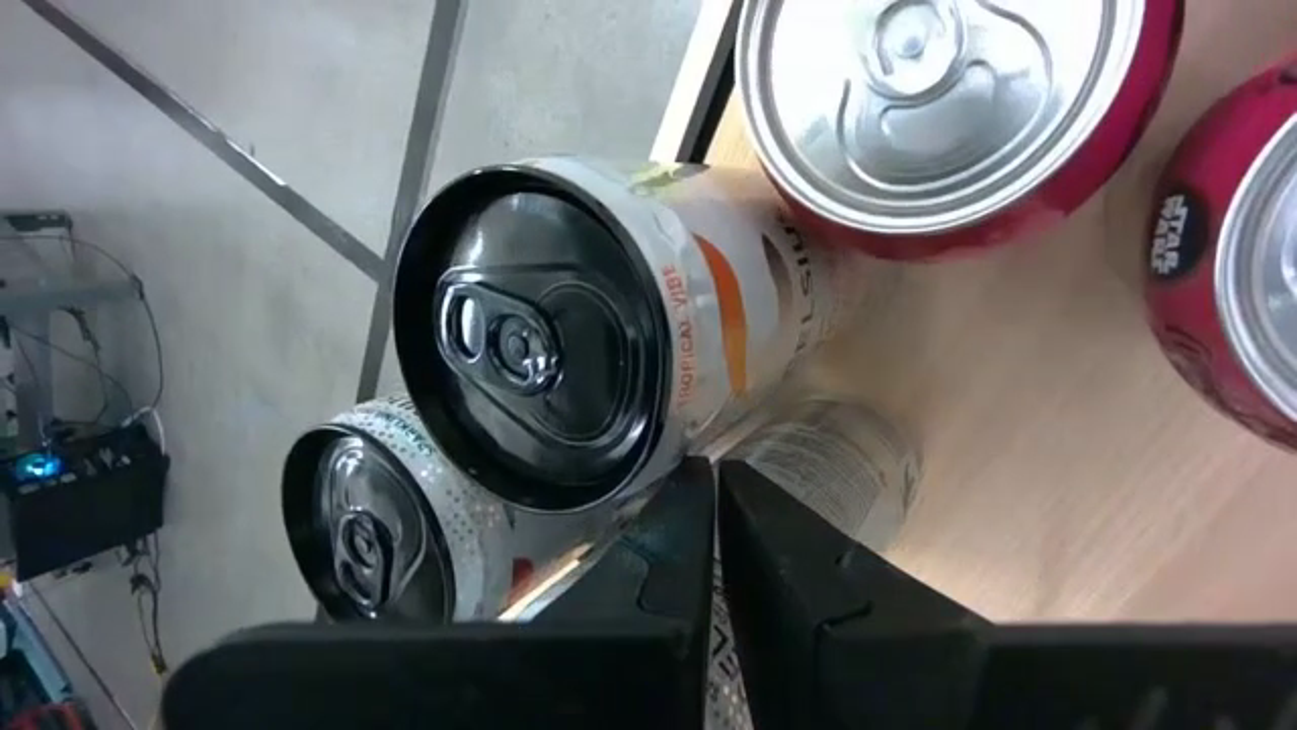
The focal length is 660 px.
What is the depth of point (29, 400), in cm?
247.9
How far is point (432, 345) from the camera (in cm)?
11.2
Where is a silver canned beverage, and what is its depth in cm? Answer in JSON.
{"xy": [619, 295], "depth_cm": 9.3}
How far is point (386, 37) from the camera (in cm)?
148.2
